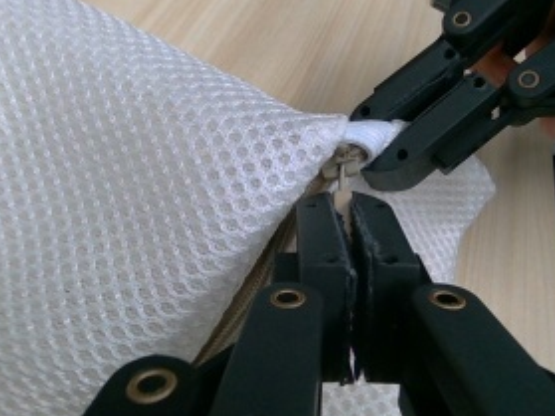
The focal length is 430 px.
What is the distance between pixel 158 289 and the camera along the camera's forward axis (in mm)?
129

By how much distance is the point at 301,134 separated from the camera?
4.12 inches

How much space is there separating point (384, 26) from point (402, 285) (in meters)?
0.227

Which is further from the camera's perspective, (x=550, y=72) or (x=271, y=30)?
(x=271, y=30)

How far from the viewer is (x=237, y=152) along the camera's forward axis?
11.5 cm

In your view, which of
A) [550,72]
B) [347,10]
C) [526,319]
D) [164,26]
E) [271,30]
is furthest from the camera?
[347,10]

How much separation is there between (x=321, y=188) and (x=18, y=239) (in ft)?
0.305

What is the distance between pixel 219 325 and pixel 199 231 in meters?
0.028

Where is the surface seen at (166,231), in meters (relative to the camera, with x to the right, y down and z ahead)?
(-0.033, 0.007, 0.130)

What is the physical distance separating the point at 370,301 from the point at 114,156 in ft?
0.320

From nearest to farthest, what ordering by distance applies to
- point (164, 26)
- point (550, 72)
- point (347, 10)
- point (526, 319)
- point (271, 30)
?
1. point (550, 72)
2. point (526, 319)
3. point (164, 26)
4. point (271, 30)
5. point (347, 10)

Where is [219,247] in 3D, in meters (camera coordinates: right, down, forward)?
(-0.017, 0.012, 0.127)

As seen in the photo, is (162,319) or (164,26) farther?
(164,26)

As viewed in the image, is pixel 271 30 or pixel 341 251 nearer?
pixel 341 251

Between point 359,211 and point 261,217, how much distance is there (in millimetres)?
26

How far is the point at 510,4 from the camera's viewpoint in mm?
120

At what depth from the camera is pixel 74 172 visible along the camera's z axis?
0.454 feet

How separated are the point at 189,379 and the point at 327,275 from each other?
1.15 inches

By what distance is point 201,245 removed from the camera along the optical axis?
0.419ft

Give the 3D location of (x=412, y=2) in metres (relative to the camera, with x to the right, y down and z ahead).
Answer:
(0.091, -0.138, 0.283)

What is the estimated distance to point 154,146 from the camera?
134 millimetres

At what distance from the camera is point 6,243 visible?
13.2cm

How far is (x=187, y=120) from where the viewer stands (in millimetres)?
132
